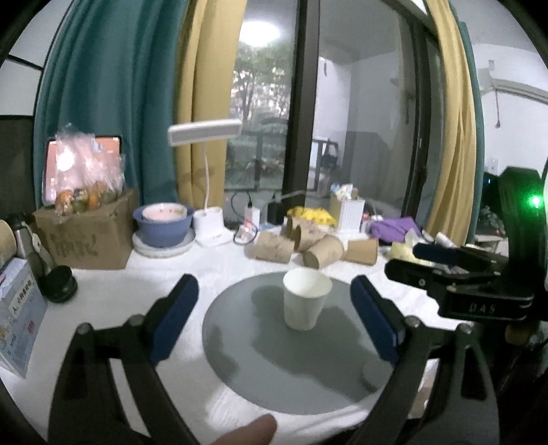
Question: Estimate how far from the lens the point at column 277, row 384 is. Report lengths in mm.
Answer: about 198 millimetres

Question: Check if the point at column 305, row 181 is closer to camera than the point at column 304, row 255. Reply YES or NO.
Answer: NO

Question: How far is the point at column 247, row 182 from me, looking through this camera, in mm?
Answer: about 739 millimetres

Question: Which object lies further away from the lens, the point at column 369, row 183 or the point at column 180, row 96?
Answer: the point at column 369, row 183

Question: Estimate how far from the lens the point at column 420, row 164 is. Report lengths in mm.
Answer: about 976 millimetres

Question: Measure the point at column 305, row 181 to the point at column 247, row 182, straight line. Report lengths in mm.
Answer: about 210 millimetres

